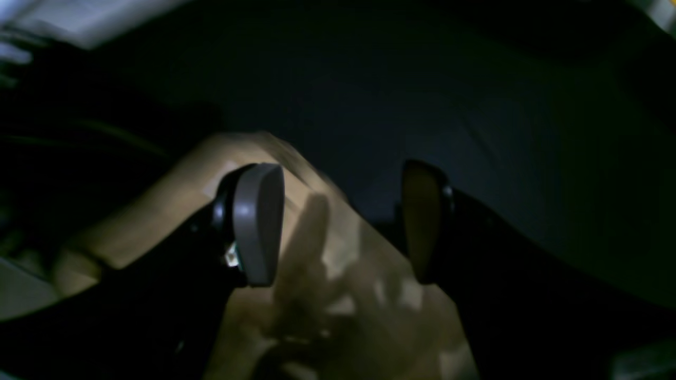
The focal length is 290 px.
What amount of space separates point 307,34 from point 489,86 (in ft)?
0.70

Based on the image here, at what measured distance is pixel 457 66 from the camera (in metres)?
0.32

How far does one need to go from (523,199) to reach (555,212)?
0.03 m

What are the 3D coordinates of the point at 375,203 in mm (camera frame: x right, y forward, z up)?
(33, 260, -12)

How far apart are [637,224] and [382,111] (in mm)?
252

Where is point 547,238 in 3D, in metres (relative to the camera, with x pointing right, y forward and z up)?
(0.182, 0.251, -0.042)

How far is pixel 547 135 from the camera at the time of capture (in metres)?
0.28

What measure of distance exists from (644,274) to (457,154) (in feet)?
0.60

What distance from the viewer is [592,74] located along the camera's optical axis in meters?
0.30

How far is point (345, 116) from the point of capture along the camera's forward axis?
300 millimetres

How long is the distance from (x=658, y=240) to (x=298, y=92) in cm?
35.9

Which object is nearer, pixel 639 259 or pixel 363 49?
pixel 639 259

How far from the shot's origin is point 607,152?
0.27 meters

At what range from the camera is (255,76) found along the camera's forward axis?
0.32m

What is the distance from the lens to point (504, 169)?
10.85 inches

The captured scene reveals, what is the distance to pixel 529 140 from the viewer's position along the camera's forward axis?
0.28 meters

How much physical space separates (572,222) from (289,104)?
28.9cm

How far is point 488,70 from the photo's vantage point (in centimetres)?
31.5

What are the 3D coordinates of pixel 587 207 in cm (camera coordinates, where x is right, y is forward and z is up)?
(22.5, 25.9, -1.6)
